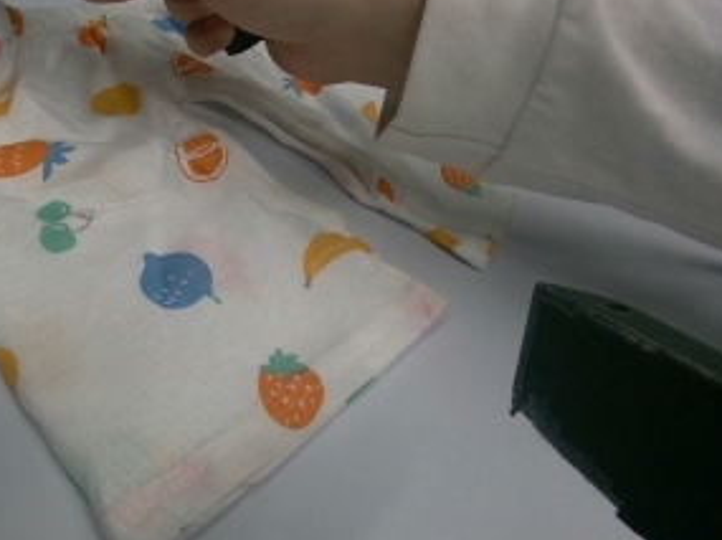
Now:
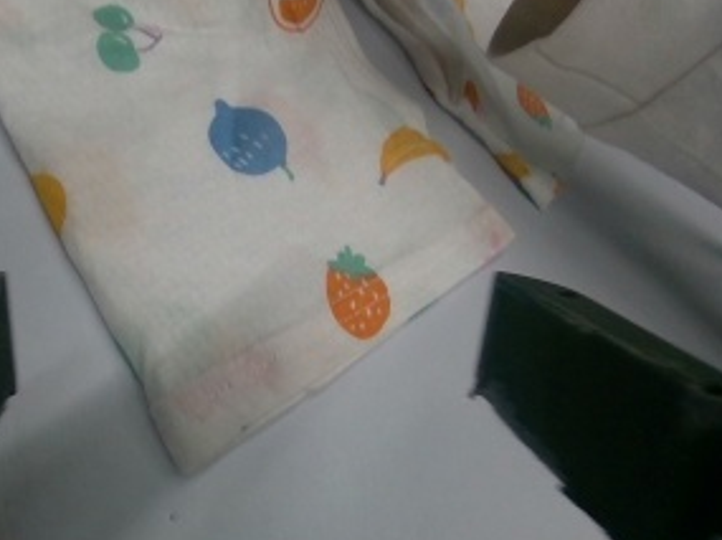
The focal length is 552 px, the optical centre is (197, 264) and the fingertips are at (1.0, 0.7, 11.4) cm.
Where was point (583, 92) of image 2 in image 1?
[450, 150]
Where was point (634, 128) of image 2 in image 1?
[505, 167]
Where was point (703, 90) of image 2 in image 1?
[537, 124]
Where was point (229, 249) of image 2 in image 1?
[164, 375]
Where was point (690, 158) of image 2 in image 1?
[564, 180]
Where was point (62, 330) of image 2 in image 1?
[16, 469]
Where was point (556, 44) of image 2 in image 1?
[404, 120]
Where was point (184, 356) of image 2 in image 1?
[124, 475]
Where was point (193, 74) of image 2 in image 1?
[124, 238]
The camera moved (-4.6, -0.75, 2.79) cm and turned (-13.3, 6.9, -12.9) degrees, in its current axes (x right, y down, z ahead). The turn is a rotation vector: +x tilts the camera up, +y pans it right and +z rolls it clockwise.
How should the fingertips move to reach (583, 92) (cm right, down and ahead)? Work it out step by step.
Same point in image 1: (450, 150)
Lens distortion: small
Corrected for the turn = (450, 150) rotated by (13.3, -6.9, 12.9) degrees = (420, 73)
Disparity in x = 420 - 583 = -163 px
Pixels from centre = 420 - 197 = 223 px
Depth = (focal length · move right - pixels from centre · move ahead) / disparity = (552 · (-4.6) - 223 · 2.79) / (-163) = (-2539.2 - 622.17) / (-163) = -3161.37 / (-163) = 19.4 cm
Right of the camera = (x - centre x) · depth / focal length = (583 - 197) · 19.4 / 552 = 13.6 cm
Down from the camera = (y - centre y) · depth / focal length = (92 - 264) · 19.4 / 552 = -6.0 cm
From the fingertips = (right, down, depth) - fingertips = (13.6, -6.0, 19.4) - (1.0, 0.7, 11.4) = (12.6, -6.7, 8.0) cm
Between the fingers? no
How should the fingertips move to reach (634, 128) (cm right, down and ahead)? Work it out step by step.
Same point in image 1: (505, 167)
Lens distortion: small
Corrected for the turn = (505, 167) rotated by (13.3, -6.9, 12.9) degrees = (465, 104)
Disparity in x = 465 - 634 = -169 px
Pixels from centre = 465 - 197 = 268 px
Depth = (focal length · move right - pixels from centre · move ahead) / disparity = (552 · (-4.6) - 268 · 2.79) / (-169) = (-2539.2 - 747.72) / (-169) = -3286.92 / (-169) = 19.4 cm
Right of the camera ≈ 15.5 cm
Down from the camera ≈ -4.9 cm
From the fingertips = (right, down, depth) - fingertips = (15.5, -4.9, 19.4) - (1.0, 0.7, 11.4) = (14.5, -5.6, 8.0) cm
Between the fingers? no
